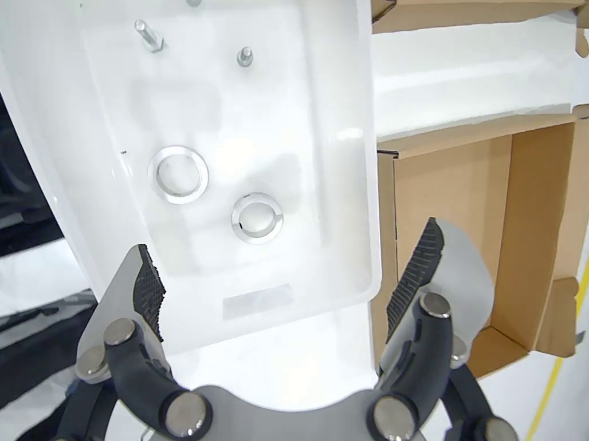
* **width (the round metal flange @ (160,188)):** 5 cm.
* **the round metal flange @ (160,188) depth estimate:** 24 cm.
